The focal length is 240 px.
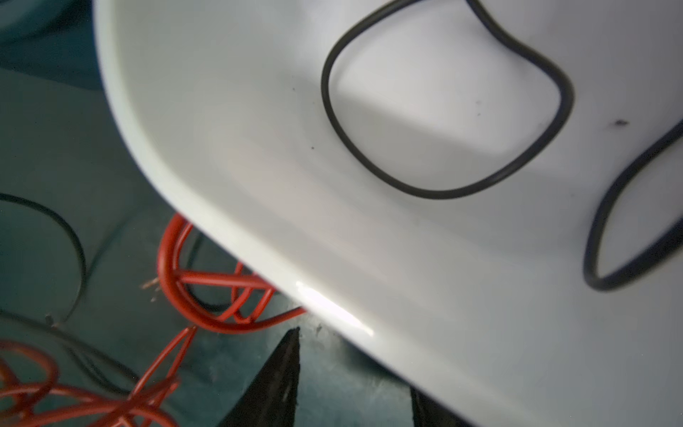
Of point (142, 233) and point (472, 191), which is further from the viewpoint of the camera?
point (142, 233)

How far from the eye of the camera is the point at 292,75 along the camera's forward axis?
95mm

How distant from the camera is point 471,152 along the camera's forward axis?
0.091 meters

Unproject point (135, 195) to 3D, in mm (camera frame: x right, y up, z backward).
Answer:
(-130, 6, -142)

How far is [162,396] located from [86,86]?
7.12 inches

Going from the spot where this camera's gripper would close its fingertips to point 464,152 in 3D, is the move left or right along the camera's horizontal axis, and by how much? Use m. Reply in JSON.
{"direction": "right", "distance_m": 0.043}

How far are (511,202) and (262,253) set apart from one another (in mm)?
87

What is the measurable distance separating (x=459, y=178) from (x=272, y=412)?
0.093 m

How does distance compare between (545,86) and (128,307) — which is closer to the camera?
(545,86)

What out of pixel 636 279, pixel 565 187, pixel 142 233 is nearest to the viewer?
pixel 636 279

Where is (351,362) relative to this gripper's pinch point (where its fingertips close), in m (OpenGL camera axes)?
(0.000, -0.016, -0.015)

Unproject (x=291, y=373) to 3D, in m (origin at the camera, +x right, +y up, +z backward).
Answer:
(-0.021, -0.054, -0.082)

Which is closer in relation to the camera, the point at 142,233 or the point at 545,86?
the point at 545,86

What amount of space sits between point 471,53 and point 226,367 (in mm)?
179

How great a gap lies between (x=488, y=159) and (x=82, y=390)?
0.272 metres

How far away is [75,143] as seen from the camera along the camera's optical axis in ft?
0.511

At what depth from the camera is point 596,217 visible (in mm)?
80

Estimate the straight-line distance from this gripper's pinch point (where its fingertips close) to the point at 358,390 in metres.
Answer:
0.031

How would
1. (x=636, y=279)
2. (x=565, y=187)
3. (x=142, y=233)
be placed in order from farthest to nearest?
(x=142, y=233), (x=565, y=187), (x=636, y=279)

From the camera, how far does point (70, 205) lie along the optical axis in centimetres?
15.8

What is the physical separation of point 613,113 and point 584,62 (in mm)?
19

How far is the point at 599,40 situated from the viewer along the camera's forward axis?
8.0cm

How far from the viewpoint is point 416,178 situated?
0.096m

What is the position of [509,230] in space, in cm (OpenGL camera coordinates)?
(5.6, -0.8, -8.6)

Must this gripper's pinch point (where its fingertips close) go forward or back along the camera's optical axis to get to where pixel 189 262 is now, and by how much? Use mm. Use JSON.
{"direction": "forward", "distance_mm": 38}

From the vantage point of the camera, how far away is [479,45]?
89mm

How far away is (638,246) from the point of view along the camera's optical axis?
0.232 feet
